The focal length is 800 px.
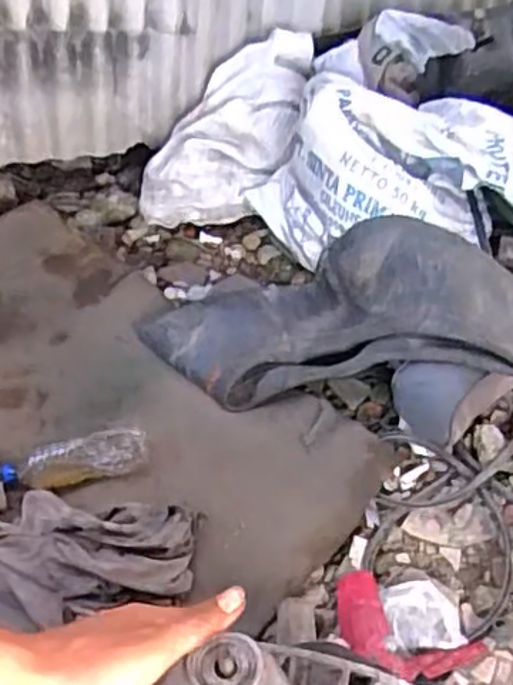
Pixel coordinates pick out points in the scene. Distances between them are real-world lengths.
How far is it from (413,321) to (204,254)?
569 mm

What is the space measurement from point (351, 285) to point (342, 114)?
12.19 inches

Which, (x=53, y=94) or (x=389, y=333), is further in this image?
(x=53, y=94)

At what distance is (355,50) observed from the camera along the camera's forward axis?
67.12 inches

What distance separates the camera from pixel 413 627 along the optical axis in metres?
1.133

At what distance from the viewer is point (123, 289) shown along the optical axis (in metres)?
1.571

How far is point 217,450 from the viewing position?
130.6cm

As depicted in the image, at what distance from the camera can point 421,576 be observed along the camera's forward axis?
121.1cm

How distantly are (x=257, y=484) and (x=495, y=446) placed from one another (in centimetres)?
42.5

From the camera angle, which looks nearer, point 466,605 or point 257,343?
point 466,605

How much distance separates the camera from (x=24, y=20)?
62.80 inches

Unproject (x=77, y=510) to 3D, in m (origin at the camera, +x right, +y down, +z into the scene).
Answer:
(-0.272, 0.258, 1.232)

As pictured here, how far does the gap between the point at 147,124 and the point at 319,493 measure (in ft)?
3.263

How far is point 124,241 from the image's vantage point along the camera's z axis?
1.754 meters

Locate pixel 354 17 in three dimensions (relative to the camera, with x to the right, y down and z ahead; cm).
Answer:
(22.2, -72.6, 186.0)

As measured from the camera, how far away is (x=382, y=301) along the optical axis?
4.695ft

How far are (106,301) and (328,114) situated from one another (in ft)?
1.754

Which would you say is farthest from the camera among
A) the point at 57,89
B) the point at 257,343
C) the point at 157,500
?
the point at 57,89

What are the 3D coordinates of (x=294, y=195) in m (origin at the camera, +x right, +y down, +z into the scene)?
(0.076, -0.283, 1.591)

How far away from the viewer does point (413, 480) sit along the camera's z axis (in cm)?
133.3

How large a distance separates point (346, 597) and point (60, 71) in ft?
3.834

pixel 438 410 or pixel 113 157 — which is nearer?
pixel 438 410

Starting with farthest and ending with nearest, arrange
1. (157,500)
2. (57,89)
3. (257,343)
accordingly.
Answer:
1. (57,89)
2. (257,343)
3. (157,500)
